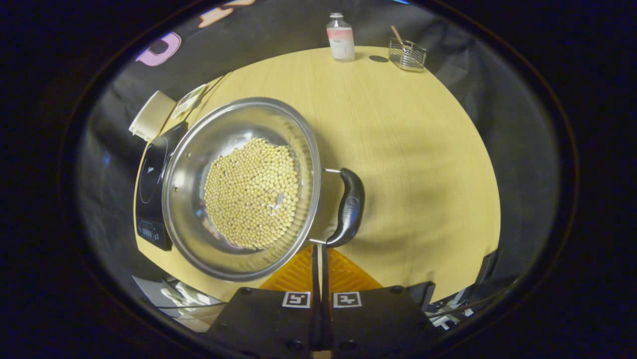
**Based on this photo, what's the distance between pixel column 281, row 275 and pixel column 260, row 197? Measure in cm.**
Approximately 16 centimeters

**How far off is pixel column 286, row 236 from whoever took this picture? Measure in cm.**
Approximately 20 centimeters

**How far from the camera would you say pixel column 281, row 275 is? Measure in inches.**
Approximately 4 inches

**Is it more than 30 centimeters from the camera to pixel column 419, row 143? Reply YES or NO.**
NO

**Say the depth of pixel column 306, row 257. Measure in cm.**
Approximately 12 centimeters

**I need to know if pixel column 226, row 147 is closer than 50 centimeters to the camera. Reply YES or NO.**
YES

